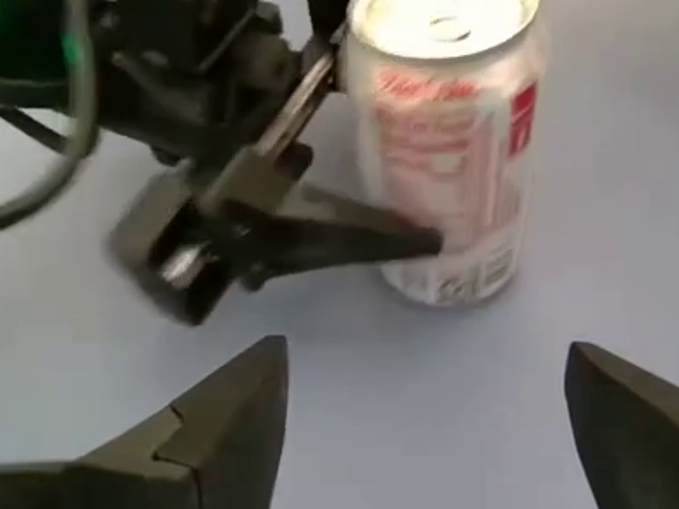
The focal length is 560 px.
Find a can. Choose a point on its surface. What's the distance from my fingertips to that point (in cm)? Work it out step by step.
Where the fingertips would meet: at (435, 368), depth ≈ 10.9 cm
Can: at (447, 133), depth ≈ 16.6 cm
Forward = object depth - fingertip depth = 16.6 - 10.9 = 5.7 cm
Right of the fingertips ≈ 0.9 cm
Down from the fingertips ≈ -6.0 cm
Distance = √(forward² + right² + down²) = √(5.7² + 0.9² + (-6.0)²) = 8.3 cm
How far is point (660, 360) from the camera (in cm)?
22.4
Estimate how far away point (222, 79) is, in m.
0.20
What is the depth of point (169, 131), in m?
0.20
